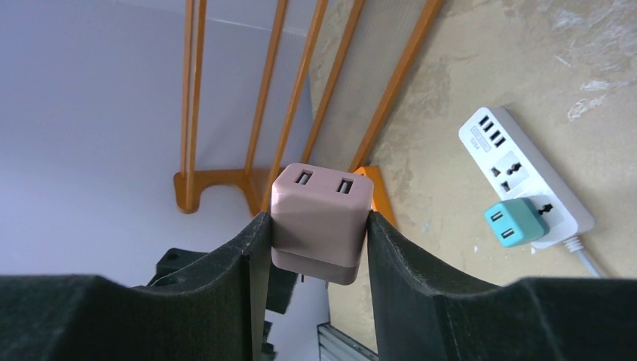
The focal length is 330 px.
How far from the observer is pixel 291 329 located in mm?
777

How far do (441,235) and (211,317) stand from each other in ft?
1.452

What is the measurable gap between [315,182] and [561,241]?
28.8 cm

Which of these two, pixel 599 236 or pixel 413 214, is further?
pixel 413 214

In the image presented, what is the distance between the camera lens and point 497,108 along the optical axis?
1.175 feet

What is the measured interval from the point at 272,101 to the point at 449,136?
343 millimetres

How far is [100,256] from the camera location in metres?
0.608

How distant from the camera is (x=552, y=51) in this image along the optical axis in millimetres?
321

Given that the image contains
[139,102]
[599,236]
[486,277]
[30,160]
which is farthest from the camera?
[139,102]

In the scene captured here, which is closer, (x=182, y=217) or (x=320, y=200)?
(x=320, y=200)

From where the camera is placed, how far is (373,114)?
57.4cm

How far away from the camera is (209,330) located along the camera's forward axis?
6.4 centimetres

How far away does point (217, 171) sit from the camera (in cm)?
70.9

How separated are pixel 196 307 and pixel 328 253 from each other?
0.084m

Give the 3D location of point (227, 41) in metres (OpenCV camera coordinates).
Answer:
(-0.207, -0.316, 0.748)

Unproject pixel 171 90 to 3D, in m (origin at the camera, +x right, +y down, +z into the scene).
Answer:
(-0.305, -0.186, 0.685)

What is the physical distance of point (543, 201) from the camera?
0.308 metres

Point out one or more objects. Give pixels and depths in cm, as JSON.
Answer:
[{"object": "pink plug", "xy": [321, 198], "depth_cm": 12.9}]
